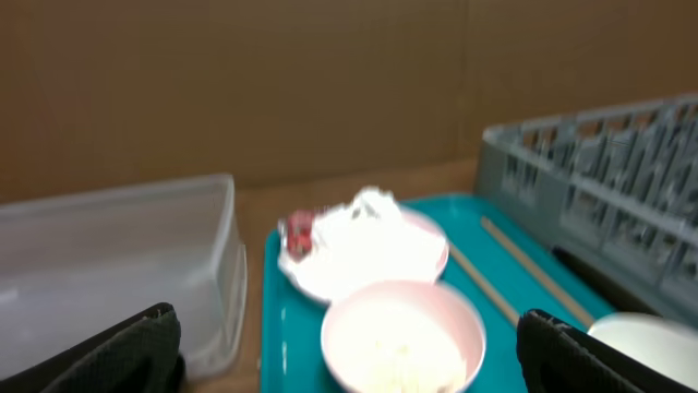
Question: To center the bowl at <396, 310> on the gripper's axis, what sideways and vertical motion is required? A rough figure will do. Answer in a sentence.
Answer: The sideways and vertical offset from the gripper's axis to the bowl at <396, 310> is 4 cm to the right and 15 cm down.

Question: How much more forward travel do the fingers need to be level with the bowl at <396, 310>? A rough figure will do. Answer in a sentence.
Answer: Ignoring sideways offset, the bowl at <396, 310> is ahead of the fingertips along the gripper's pointing direction by 16 cm.

